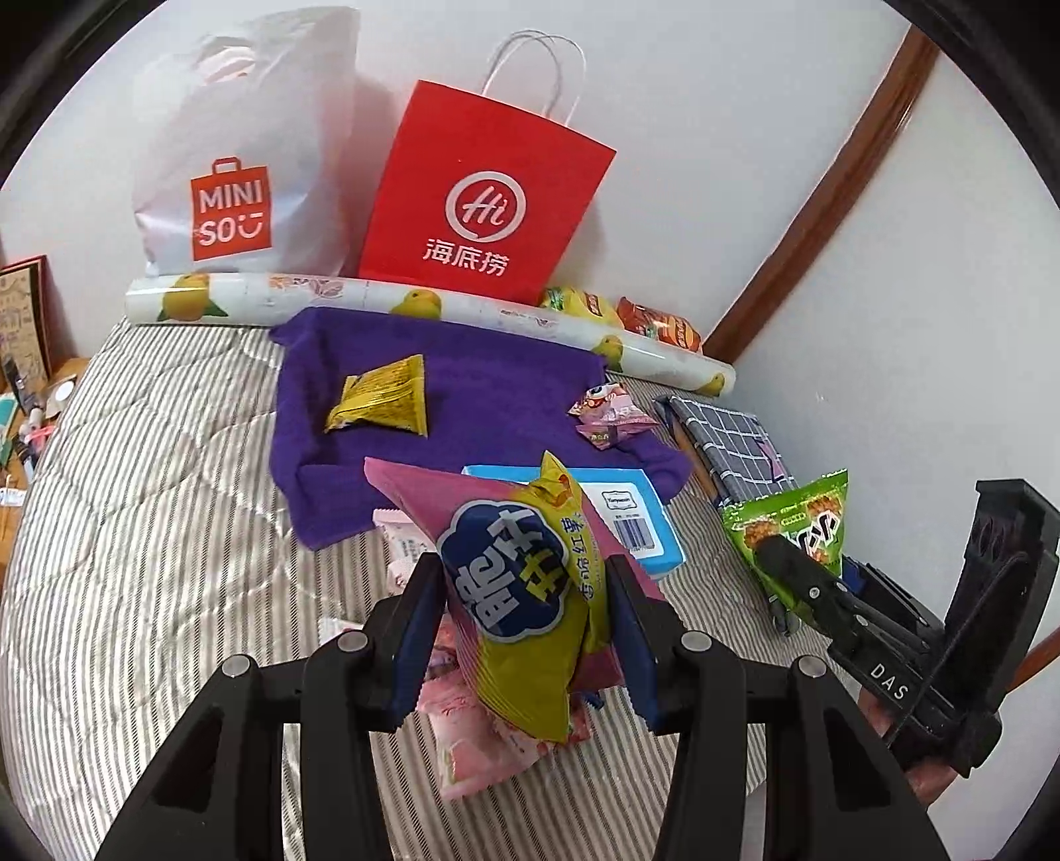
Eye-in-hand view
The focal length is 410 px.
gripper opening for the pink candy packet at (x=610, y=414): 0.060 metres
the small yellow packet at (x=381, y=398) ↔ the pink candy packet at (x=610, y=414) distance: 0.213 metres
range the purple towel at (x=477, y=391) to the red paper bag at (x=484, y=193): 0.212 metres
